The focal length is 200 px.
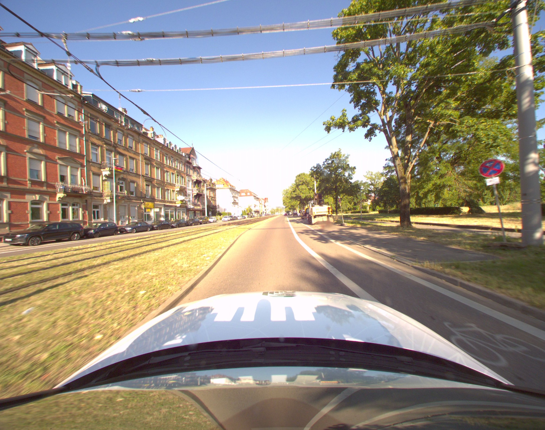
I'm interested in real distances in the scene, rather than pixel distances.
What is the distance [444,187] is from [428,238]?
47.4ft

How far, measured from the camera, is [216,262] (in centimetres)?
657

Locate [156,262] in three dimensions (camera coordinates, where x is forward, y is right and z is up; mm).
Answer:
(6146, -3599, -1465)

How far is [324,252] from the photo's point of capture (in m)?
8.16

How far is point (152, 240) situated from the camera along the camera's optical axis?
1287cm

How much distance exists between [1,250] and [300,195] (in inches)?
1984

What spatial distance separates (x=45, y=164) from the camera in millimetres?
20018

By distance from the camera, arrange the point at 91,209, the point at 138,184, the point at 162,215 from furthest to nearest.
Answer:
the point at 162,215 → the point at 138,184 → the point at 91,209

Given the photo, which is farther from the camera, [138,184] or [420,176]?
[138,184]

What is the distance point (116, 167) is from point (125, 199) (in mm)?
4372

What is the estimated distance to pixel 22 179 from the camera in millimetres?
18178

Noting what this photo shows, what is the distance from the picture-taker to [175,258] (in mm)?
6598

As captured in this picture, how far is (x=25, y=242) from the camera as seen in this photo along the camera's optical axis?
1488cm

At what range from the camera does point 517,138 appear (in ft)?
21.7

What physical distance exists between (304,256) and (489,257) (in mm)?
5398

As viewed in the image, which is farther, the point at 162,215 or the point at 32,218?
the point at 162,215

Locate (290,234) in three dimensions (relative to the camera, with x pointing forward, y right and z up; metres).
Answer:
(15.41, 1.05, -1.57)

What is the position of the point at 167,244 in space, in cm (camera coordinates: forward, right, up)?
(1054, -563, -158)

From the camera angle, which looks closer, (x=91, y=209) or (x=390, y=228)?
(x=390, y=228)

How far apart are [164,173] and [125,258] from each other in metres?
37.7

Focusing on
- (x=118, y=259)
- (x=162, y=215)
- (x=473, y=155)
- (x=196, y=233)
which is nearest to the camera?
(x=118, y=259)

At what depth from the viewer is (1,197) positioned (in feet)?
55.0

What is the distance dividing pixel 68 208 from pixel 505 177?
43.0m
